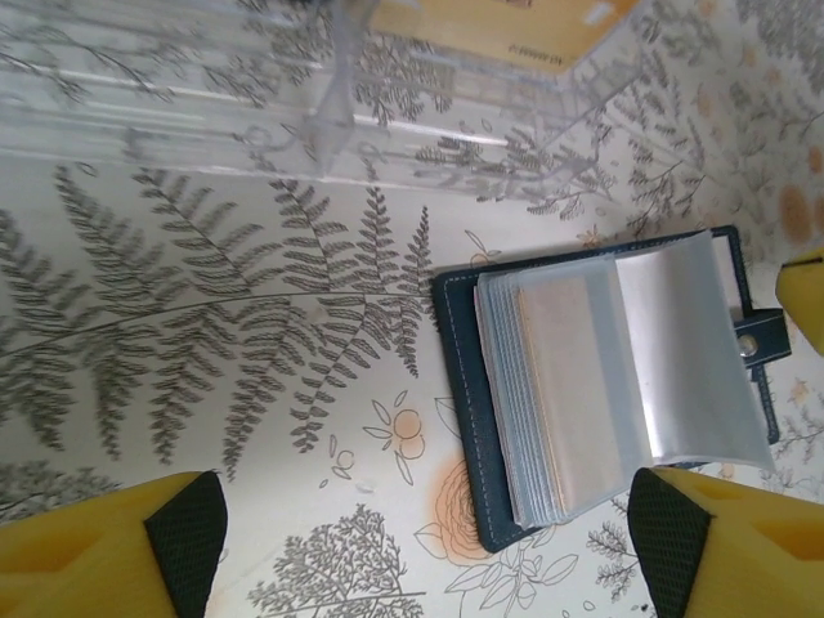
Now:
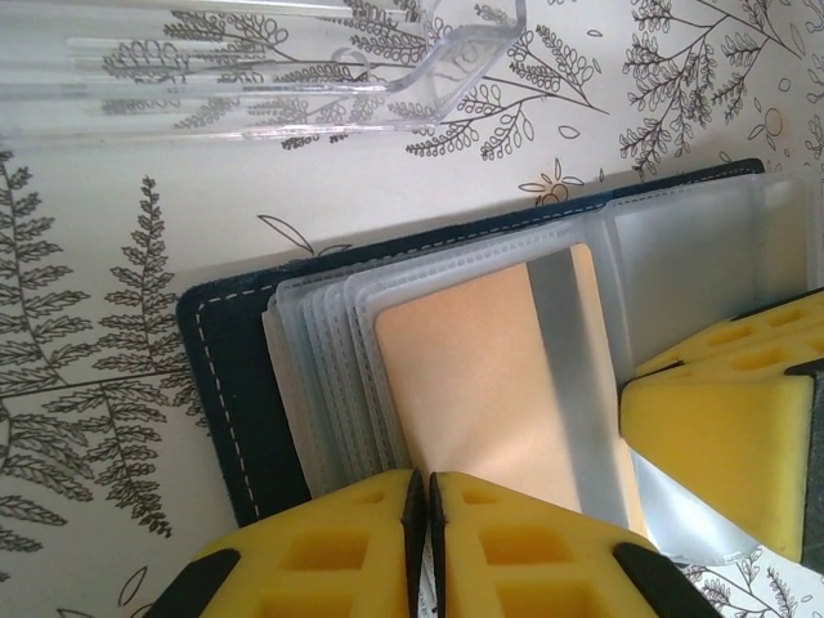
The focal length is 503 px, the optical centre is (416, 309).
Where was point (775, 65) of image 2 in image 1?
[709, 190]
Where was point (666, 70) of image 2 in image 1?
[650, 186]
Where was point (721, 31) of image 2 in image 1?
[679, 169]
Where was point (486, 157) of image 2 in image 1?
[561, 219]
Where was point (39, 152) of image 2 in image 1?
[388, 189]
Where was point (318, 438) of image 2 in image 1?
[489, 338]
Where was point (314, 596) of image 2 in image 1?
on the gripper
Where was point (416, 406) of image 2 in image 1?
[537, 327]
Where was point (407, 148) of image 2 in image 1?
[527, 209]
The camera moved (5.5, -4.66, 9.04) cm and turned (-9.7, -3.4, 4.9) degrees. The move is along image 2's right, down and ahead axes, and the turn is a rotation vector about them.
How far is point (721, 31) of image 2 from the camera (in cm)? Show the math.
Match in image 1: (679, 169)
Lens distortion: small
Without the rotation = (679, 169) rotated by (9.7, 3.4, -4.9) degrees = (720, 38)
Shift in y = 38 - 31 = 7 px, too small to triangulate
Estimated depth: about 14.7 cm
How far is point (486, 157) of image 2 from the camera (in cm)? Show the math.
Match in image 1: (561, 219)
Lens distortion: small
Without the rotation = (561, 219) rotated by (9.7, 3.4, -4.9) degrees = (589, 110)
Shift in x = 589 - 486 = 103 px
Pixels from centre = 589 - 416 = 173 px
Depth = (focal length * move right - pixels from centre * move ahead) / shift = (503 * 5.5 - 173 * 9.04) / 103 = (2766.5 - 1563.92) / 103 = 1202.58 / 103 = 11.7 cm
